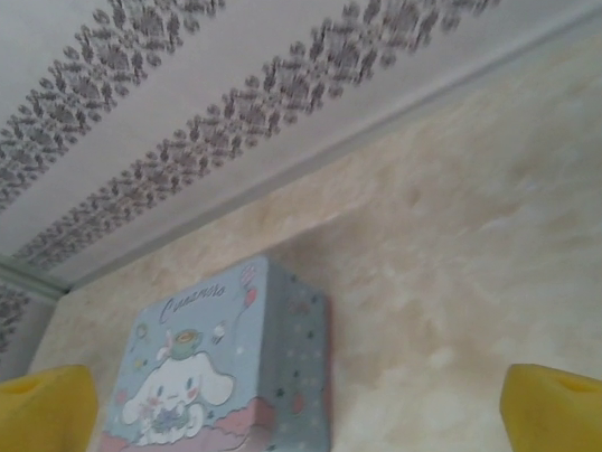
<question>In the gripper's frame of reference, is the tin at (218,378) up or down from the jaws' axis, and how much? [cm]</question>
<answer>14.1 down</answer>
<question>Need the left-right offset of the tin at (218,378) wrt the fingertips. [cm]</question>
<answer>5.0 left</answer>
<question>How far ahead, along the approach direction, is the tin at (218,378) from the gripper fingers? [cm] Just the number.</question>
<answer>14.1</answer>
